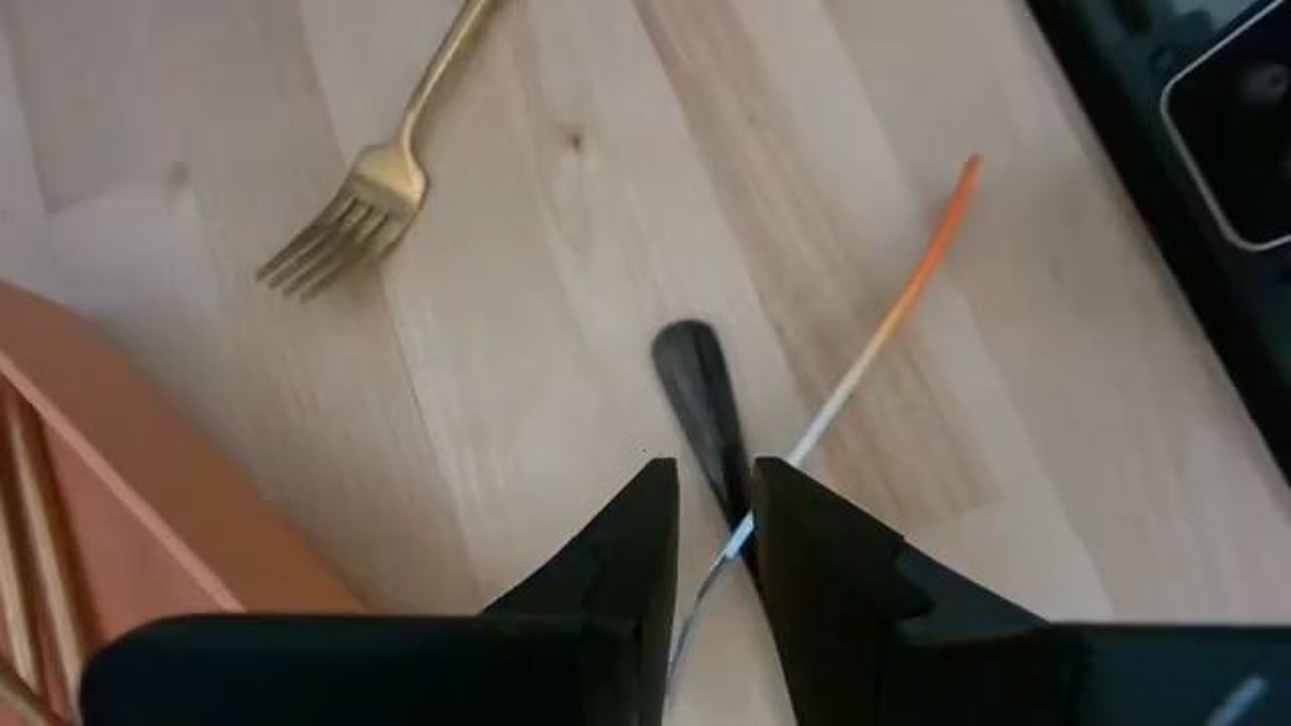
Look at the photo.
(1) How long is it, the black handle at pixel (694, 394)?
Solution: 5.3 centimetres
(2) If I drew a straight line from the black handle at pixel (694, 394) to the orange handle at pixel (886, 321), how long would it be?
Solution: 5.1 centimetres
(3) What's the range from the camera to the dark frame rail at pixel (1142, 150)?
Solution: 15.8 centimetres
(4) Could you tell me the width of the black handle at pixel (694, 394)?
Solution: 1.5 centimetres
